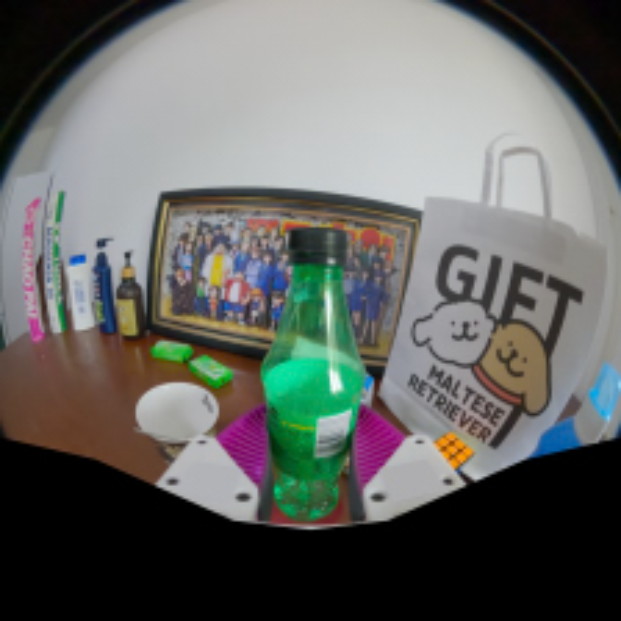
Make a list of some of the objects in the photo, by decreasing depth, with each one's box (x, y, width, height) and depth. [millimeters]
1. framed group photo: [147, 189, 274, 185], 491 mm
2. brown pump bottle: [116, 252, 31, 86], 449 mm
3. green candy packet: [150, 341, 44, 22], 428 mm
4. green candy packet: [189, 355, 44, 33], 402 mm
5. white paper cup: [136, 383, 83, 61], 241 mm

